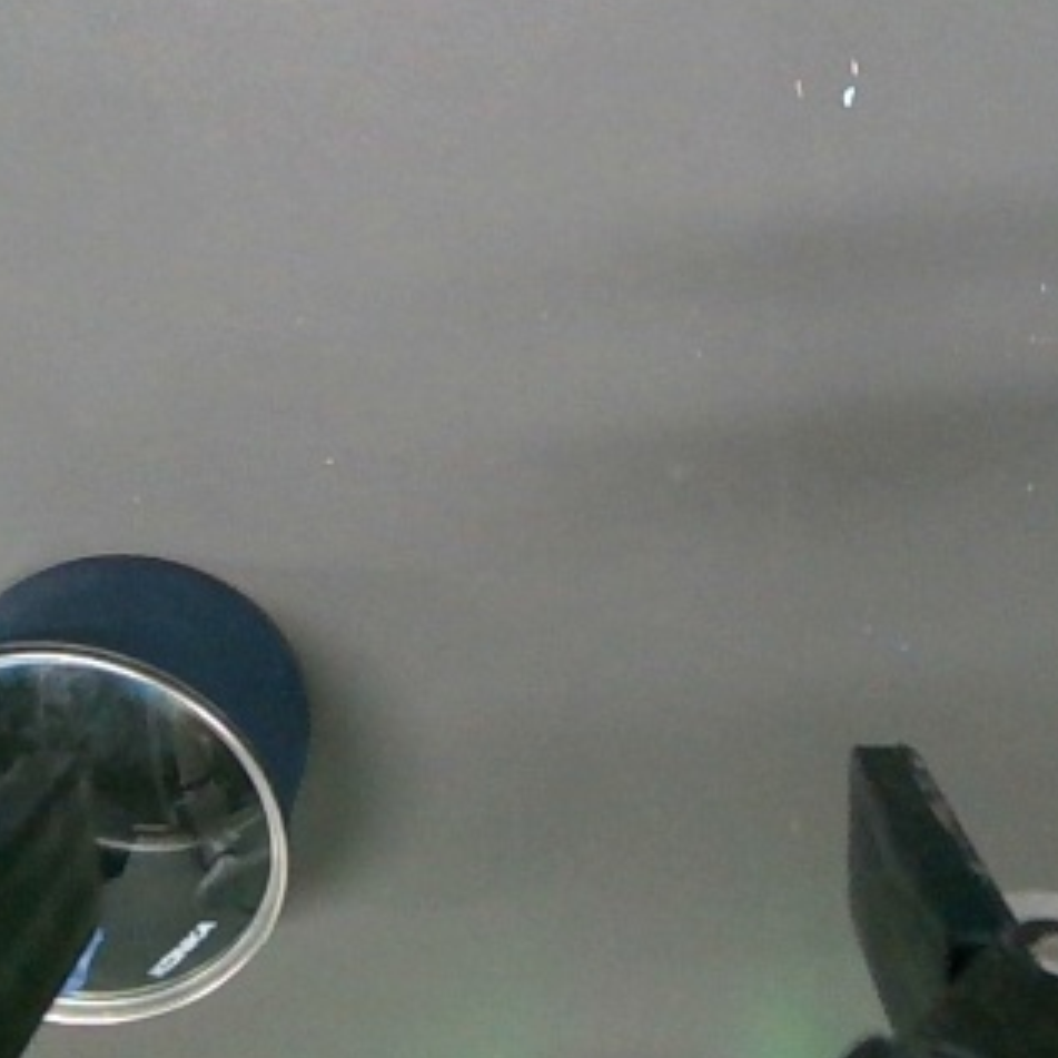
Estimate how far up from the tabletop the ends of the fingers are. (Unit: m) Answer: around 0.359 m
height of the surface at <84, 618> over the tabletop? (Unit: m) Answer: around 0.044 m
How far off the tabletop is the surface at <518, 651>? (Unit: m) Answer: around 0.000 m
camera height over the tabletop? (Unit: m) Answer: around 0.496 m
